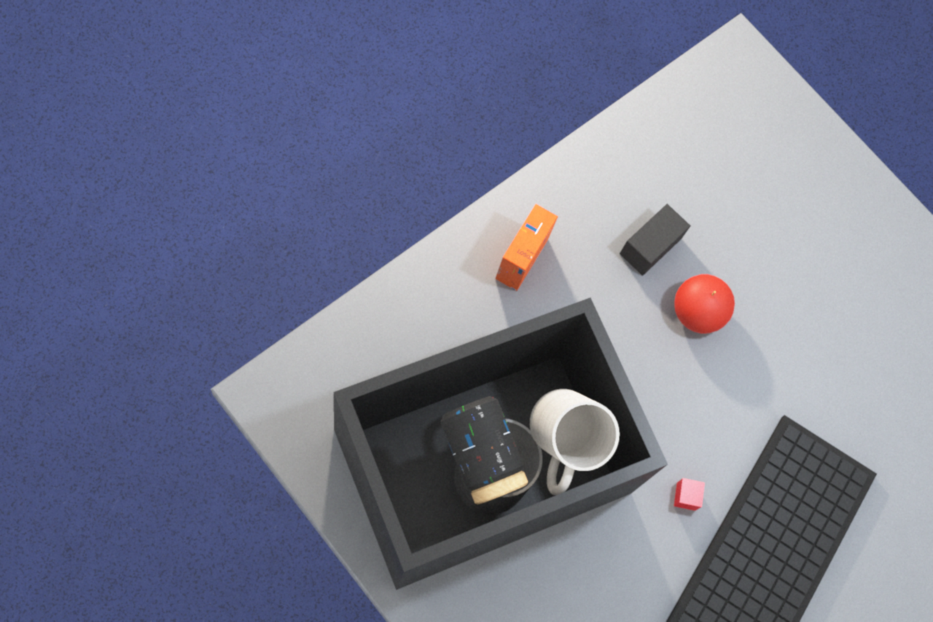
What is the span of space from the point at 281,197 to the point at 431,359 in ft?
3.278

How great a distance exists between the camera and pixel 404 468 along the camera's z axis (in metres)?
1.425

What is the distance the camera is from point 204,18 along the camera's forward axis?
7.602 feet

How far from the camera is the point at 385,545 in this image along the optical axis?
1.309 m

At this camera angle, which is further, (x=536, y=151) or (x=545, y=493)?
(x=536, y=151)

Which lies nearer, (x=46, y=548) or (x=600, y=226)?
(x=600, y=226)

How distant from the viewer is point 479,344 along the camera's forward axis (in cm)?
130.7

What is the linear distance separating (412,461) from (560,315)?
0.853 ft

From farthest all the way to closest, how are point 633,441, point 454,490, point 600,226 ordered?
point 600,226 → point 454,490 → point 633,441

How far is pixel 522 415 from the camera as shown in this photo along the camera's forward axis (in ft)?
4.789

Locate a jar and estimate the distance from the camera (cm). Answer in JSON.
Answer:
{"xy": [484, 449], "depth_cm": 125.4}

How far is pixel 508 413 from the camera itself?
1459 millimetres

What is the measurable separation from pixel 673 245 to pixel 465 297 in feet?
0.896

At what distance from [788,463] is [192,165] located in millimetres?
1247

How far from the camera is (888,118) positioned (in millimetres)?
2399

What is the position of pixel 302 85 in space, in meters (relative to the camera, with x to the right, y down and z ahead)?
(-0.309, -0.425, 2.292)

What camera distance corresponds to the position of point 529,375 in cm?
147.7

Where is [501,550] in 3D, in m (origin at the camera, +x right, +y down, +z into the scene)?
(0.041, 0.277, 1.408)

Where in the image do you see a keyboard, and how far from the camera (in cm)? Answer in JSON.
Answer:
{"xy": [778, 532], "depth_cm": 143.0}
